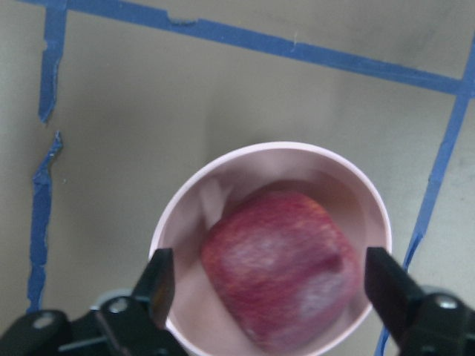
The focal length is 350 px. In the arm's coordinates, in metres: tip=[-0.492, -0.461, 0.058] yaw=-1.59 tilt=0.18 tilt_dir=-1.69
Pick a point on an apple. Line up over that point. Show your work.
Apple: at (283, 268)
Where the gripper would land: (265, 254)
Offset right in the image ≈ 0.008 m
Offset up in the image ≈ -0.007 m
Image right, in the arm's axes = (cos(yaw), sin(yaw)) = (cos(-1.59), sin(-1.59)) = (-0.019, -1.000)
Image up, in the arm's axes = (-sin(yaw), cos(yaw)) = (1.000, -0.019)
Move = offset right × image right + offset up × image up = 0.008 × (-0.019, -1.000) + (-0.007) × (1.000, -0.019) = (-0.007, -0.008) m
Target = tip + move = (-0.492, -0.461) + (-0.007, -0.008) = (-0.499, -0.469) m
Distance to move = √((-0.007)² + (-0.008)²) = 0.011 m
Lined up already (within 0.02 m)? 0.011 < 0.02, so yes
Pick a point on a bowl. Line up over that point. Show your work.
Bowl: at (310, 170)
Where the gripper would land: (265, 254)
Offset right in the image ≈ 0.031 m
Offset up in the image ≈ 0.034 m
Image right, in the arm's axes = (cos(yaw), sin(yaw)) = (cos(-1.59), sin(-1.59)) = (-0.019, -1.000)
Image up, in the arm's axes = (-sin(yaw), cos(yaw)) = (1.000, -0.019)
Move = offset right × image right + offset up × image up = 0.031 × (-0.019, -1.000) + 0.034 × (1.000, -0.019) = (0.033, -0.032) m
Target = tip + move = (-0.492, -0.461) + (0.033, -0.032) = (-0.459, -0.493) m
Distance to move = √(0.033² + (-0.032)²) = 0.046 m
Lined up already (within 0.02 m)? 0.046 ≥ 0.02, so no
